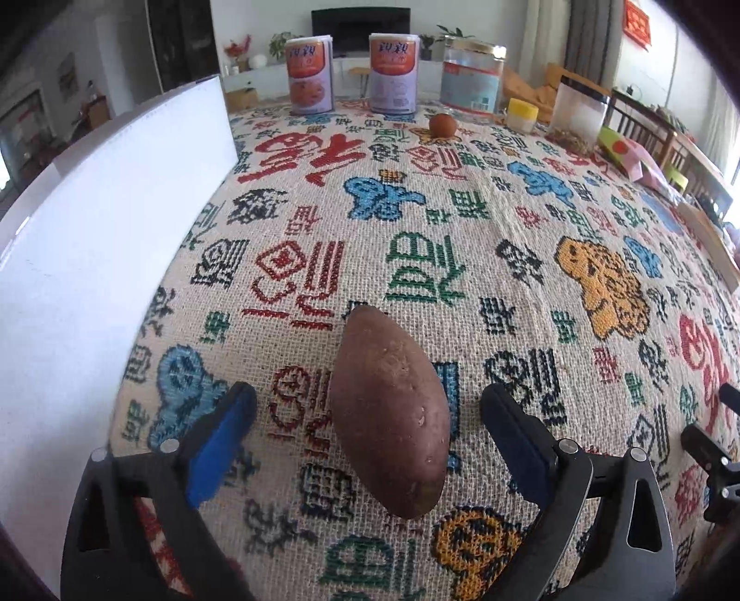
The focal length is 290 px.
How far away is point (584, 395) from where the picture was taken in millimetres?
106

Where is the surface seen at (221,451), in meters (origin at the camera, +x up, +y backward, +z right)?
(-0.048, -0.076, -0.048)

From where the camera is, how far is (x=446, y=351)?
124mm

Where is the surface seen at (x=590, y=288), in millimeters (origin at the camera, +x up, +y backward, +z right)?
(11, -143, 145)

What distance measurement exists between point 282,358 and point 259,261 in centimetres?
6.5

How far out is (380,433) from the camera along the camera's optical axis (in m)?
0.073

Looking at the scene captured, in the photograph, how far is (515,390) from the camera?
4.36 inches

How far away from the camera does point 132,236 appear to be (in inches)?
4.69

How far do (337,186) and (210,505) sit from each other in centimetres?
21.2

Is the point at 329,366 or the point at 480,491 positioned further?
the point at 329,366

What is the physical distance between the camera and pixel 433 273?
151mm

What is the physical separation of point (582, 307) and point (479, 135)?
0.829 ft

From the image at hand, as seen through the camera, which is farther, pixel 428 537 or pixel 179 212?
pixel 179 212

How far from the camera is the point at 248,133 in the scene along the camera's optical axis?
295 mm

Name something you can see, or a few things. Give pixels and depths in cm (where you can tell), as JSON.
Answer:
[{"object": "white board", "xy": [93, 230]}, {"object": "patterned cloth", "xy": [508, 258], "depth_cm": 15.6}, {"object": "cans", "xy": [311, 77], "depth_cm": 27.5}]

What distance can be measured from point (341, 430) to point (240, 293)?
0.098 m

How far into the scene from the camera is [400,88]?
10.99 inches

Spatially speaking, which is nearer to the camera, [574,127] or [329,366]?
[329,366]
